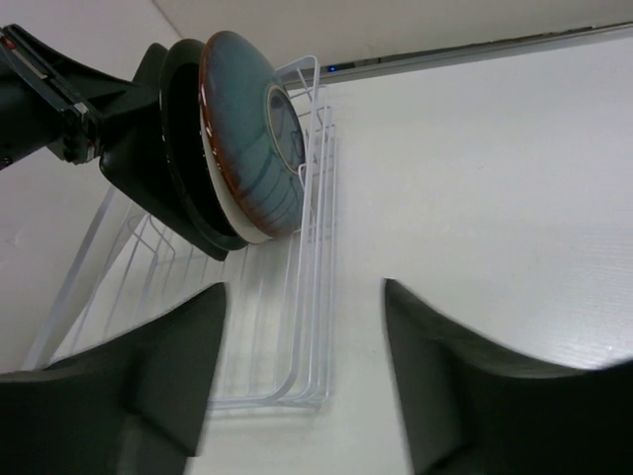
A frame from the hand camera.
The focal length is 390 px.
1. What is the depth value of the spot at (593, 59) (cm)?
42.7 centimeters
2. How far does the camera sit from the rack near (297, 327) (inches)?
15.6 inches
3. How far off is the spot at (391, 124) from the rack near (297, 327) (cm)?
29.2 centimeters
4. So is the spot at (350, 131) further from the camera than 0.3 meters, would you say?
yes
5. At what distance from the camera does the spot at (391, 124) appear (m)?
0.514 meters
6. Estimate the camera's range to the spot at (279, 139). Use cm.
37.8 centimeters
